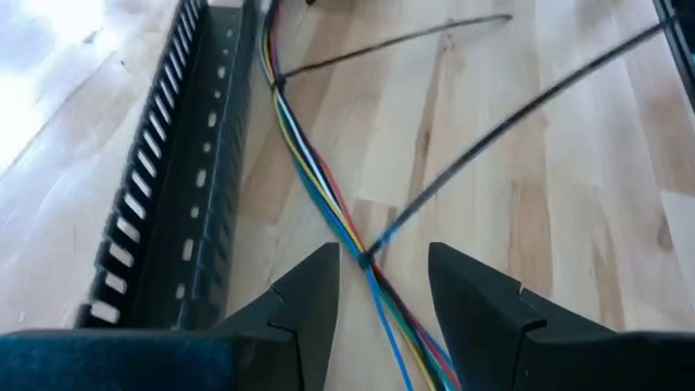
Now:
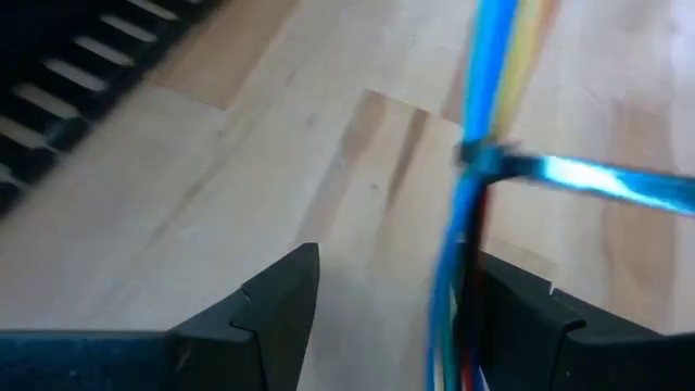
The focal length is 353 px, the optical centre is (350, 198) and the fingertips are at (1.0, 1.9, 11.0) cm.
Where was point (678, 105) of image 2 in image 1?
[551, 177]
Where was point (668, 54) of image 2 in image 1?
[543, 142]
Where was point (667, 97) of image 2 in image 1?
[544, 172]
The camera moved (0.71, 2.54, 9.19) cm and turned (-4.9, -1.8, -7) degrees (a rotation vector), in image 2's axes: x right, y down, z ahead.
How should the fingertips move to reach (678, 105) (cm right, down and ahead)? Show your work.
Same point in image 1: (551, 177)
Lens distortion: small
Corrected for the turn = (551, 177) rotated by (4.9, 1.8, 7) degrees = (570, 172)
Disparity in x = 570 - 678 = -108 px
Pixels from centre = 570 - 350 = 220 px
Depth = (focal length × move right - pixels from centre × move ahead) / disparity = (353 × 0.71 - 220 × 9.19) / (-108) = (250.63 - 2021.8) / (-108) = -1771.17 / (-108) = 16.4 cm
Right of the camera ≈ 15.5 cm
Down from the camera ≈ -4.4 cm
From the fingertips = (right, down, depth) - fingertips = (15.5, -4.4, 16.4) - (1.0, 1.9, 11.0) = (14.5, -6.3, 5.4) cm
Between the fingers? no
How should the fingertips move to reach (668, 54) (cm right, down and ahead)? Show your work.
Same point in image 1: (543, 142)
Lens distortion: small
Corrected for the turn = (543, 142) rotated by (4.9, 1.8, 7) degrees = (568, 135)
Disparity in x = 568 - 668 = -100 px
Pixels from centre = 568 - 350 = 218 px
Depth = (focal length × move right - pixels from centre × move ahead) / disparity = (353 × 0.71 - 218 × 9.19) / (-100) = (250.63 - 2003.42) / (-100) = -1752.79 / (-100) = 17.5 cm
Right of the camera ≈ 16.0 cm
Down from the camera ≈ -7.2 cm
From the fingertips = (right, down, depth) - fingertips = (16.0, -7.2, 17.5) - (1.0, 1.9, 11.0) = (15.0, -9.1, 6.5) cm
Between the fingers? no
